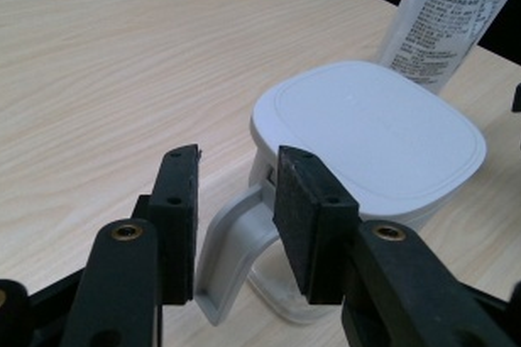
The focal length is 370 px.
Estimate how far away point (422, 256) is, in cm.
6.8
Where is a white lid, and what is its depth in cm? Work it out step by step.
Position in the image: (394, 141)
Edges: (274, 87), (458, 185)
Apparent size = sqrt((458 - 274)**2 + (185 - 87)**2) = 208 px
Actual size ~ 7.5 cm
Depth = focal length * actual size / apparent size = 370 * 7.5 / 208 = 13.3 cm
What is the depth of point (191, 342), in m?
0.19
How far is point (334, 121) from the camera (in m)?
0.14
